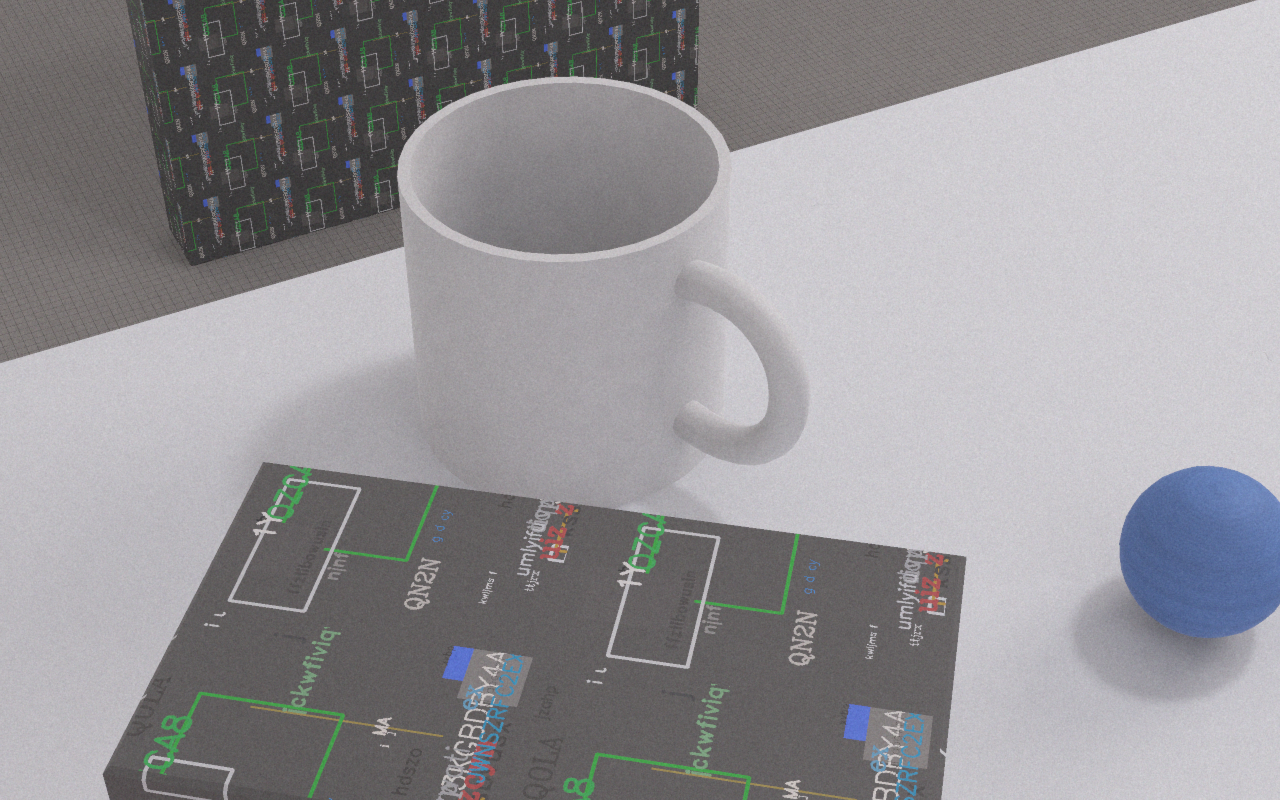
In this picture, how far from the camera is the surface at (x=678, y=217)? Roughly is fine.
=> 523 mm
How far does the camera sit from the mug at (x=583, y=330)? Roughly is fine.
=> 465 mm
distance camera the ball at (x=1204, y=551)
Roughly is fine.
=> 442 mm
Tell me the distance from the viewpoint to the surface at (x=193, y=410). Roughly is fine.
=> 532 mm
What is the distance between the camera and the surface at (x=459, y=282)? Roughly is fine.
=> 466 mm
Length of the straight line joining the mug at (x=583, y=330) and the ball at (x=1204, y=551)? Roughly is fine.
=> 149 mm
Can you tell how far the surface at (x=626, y=240) is from the camera? Roughly is fine.
=> 540 mm
